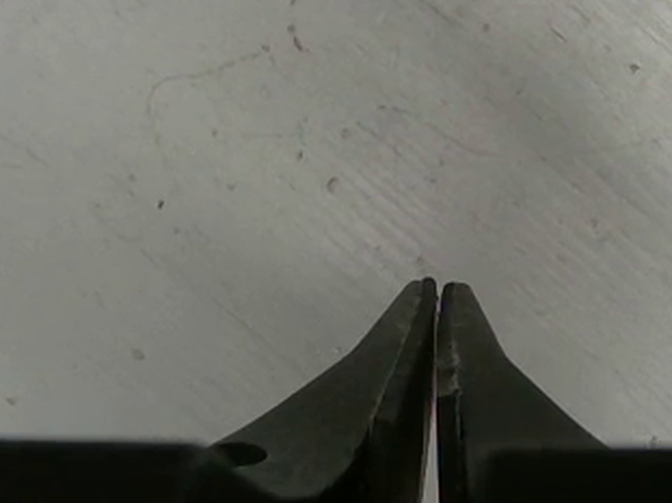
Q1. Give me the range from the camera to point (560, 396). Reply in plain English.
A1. Along the camera's viewing axis, point (560, 396) is 19.4 centimetres out.

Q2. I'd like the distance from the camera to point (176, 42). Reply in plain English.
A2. Point (176, 42) is at a depth of 19.7 centimetres.

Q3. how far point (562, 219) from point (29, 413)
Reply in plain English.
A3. The estimated distance from point (29, 413) to point (562, 219) is 14.3 centimetres.

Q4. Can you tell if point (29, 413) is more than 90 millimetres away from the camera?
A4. Yes

